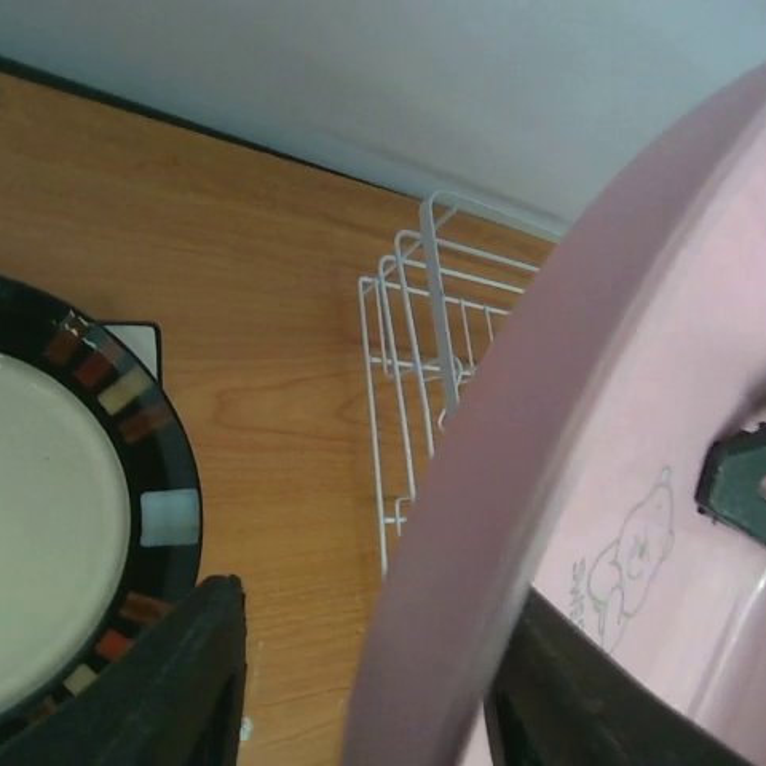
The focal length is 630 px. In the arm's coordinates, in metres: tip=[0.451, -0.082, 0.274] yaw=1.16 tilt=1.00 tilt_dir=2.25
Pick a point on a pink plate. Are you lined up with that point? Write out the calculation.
Pink plate: pixel (698, 307)
Going straight down, the gripper lands at: (50, 639)
Offset right in the picture: about 0.059 m
Offset up in the picture: about 0.058 m
Picture right, in the arm's axes = (cos(yaw), sin(yaw)) = (cos(1.16), sin(1.16)) = (0.399, 0.917)
Picture up, in the arm's axes = (-sin(yaw), cos(yaw)) = (-0.917, 0.399)
Move = offset right * picture right + offset up * picture up = 0.059 * (0.399, 0.917) + 0.058 * (-0.917, 0.399) = (-0.030, 0.077) m
Target = tip + move = (0.451, -0.082) + (-0.030, 0.077) = (0.421, -0.005) m
Distance to move = sqrt((-0.030)^2 + 0.077^2) = 0.083 m
Lined up (within 0.02 m)? 0.083 >= 0.02, so no
